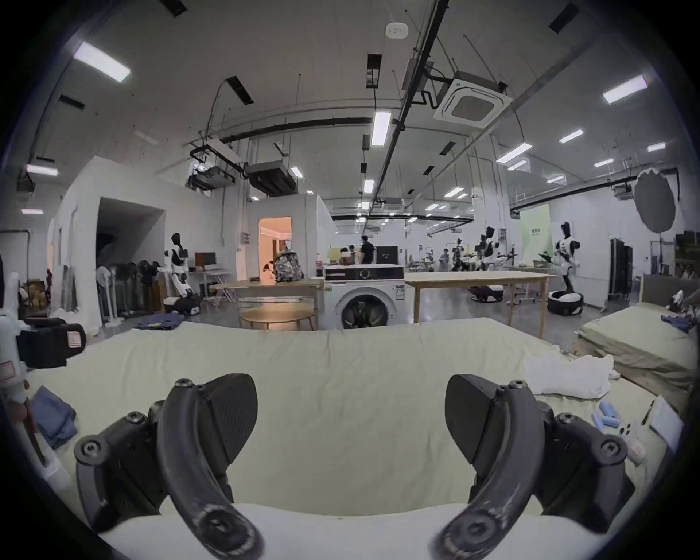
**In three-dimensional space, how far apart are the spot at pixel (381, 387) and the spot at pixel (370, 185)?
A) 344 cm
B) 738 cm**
B)

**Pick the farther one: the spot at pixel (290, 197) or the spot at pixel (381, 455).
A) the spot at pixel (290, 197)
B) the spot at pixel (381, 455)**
A)

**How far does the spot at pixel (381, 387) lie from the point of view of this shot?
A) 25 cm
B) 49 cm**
B)

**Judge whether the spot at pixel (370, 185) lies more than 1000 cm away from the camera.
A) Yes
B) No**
B)

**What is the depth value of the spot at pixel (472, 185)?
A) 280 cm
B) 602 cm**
B)

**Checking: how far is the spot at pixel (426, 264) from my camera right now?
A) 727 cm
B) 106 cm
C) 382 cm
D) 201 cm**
A)

